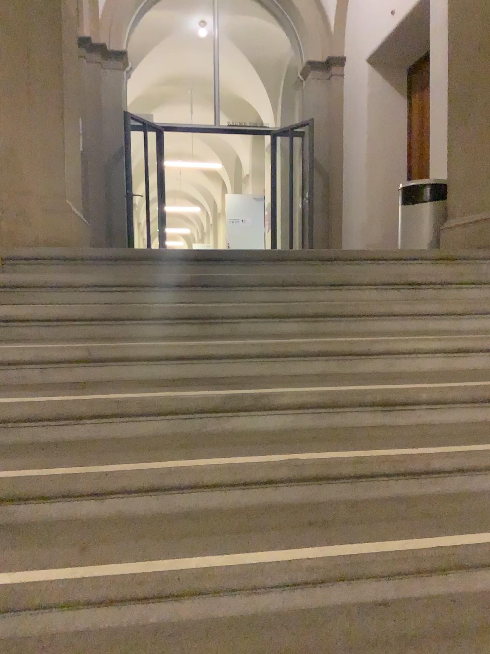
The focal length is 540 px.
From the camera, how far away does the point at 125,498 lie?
5.41ft

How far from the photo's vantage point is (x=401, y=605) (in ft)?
4.76

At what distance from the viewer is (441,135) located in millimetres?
4289

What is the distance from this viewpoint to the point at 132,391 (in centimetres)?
212

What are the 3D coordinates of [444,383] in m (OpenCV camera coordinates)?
(0.81, 0.26, 2.20)

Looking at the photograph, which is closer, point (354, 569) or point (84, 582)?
point (84, 582)

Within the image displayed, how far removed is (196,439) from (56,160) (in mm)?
2194

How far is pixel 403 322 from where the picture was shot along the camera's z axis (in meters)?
2.68

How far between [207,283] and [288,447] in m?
1.29

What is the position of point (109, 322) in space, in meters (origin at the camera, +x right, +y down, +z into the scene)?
(-0.63, 0.01, 2.55)

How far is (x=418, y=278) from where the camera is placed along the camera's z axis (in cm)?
310

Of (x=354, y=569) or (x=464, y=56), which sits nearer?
(x=354, y=569)

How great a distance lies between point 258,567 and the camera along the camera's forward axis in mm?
1393

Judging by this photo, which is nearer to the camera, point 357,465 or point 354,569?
point 354,569

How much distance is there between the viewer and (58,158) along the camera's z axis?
10.8 feet

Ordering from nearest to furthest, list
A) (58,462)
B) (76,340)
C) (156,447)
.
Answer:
1. (58,462)
2. (156,447)
3. (76,340)

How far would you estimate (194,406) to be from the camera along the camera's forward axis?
6.78 ft

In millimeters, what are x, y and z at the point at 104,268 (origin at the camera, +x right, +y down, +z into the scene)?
(-748, -277, 2914)

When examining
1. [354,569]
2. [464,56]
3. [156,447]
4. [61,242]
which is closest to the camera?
[354,569]

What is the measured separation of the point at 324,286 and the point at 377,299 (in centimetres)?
30

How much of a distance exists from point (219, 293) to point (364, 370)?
0.93m

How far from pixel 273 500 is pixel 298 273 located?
1553 millimetres

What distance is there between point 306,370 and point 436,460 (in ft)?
2.15
